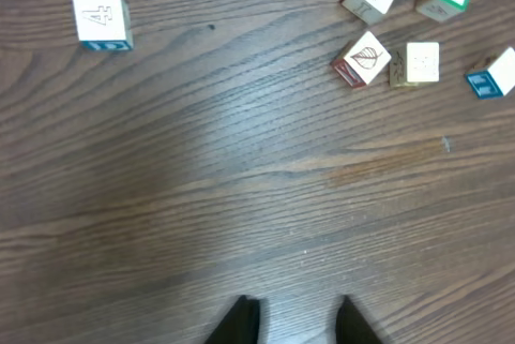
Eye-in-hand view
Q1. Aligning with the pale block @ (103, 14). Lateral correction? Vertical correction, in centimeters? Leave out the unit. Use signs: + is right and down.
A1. [-12.1, -7.6]

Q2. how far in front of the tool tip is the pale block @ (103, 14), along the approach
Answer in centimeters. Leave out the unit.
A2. 18.7

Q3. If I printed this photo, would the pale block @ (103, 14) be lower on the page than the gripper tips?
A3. no

